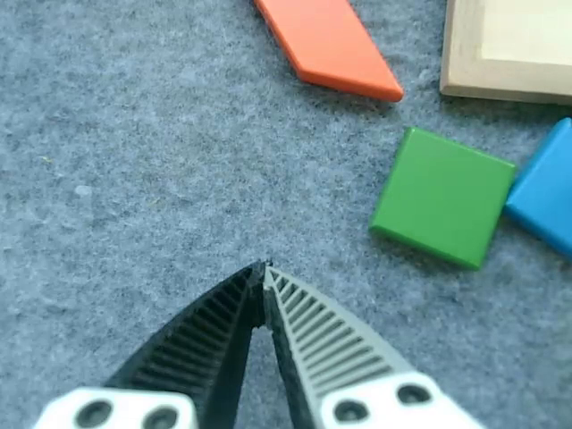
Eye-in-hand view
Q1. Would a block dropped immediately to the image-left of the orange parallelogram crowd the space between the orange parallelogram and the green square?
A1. no

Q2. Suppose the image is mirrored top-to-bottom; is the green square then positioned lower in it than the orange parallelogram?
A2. no

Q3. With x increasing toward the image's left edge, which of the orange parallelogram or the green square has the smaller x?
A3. the green square

